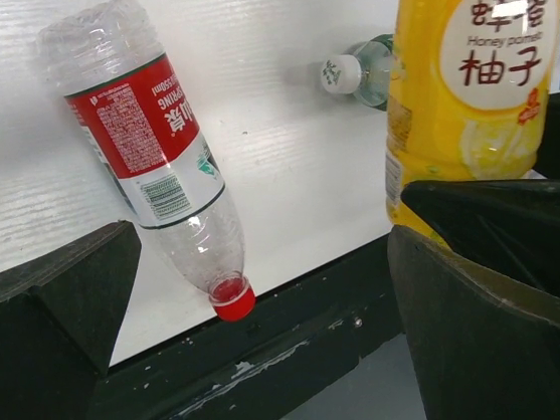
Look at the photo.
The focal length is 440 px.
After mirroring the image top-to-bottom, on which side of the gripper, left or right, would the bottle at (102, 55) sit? left
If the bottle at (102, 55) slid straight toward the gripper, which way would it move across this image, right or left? right
